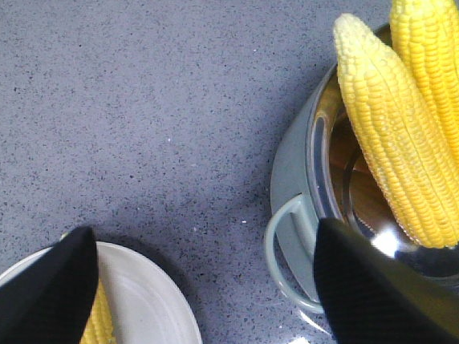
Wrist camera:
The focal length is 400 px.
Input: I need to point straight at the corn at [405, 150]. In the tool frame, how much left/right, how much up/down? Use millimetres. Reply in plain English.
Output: In the tool frame, pointing the fingers straight at the corn at [405, 150] calls for a shift of 130 mm right and 23 mm down.
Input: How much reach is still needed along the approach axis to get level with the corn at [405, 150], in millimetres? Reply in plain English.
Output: Along where the gripper points, the separation between its tips and the corn at [405, 150] is 136 mm.
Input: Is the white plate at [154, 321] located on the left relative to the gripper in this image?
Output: Yes.
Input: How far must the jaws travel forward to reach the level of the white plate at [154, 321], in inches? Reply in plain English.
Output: The approach depth from the fingertips to the white plate at [154, 321] is about 6.2 in.
